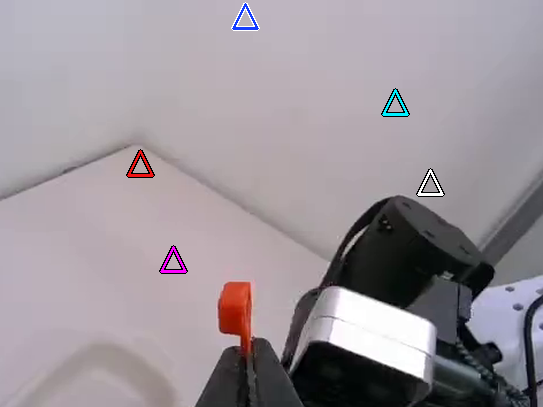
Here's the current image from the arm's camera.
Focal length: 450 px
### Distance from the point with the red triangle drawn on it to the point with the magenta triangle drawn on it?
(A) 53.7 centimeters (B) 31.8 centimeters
B

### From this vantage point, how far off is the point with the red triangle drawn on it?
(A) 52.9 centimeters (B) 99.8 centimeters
B

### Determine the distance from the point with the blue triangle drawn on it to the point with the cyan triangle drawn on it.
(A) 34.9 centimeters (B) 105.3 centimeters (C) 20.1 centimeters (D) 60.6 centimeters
A

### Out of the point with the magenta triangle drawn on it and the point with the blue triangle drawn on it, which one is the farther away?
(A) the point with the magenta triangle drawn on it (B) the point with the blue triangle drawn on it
B

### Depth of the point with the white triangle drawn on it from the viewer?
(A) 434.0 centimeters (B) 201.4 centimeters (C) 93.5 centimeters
C

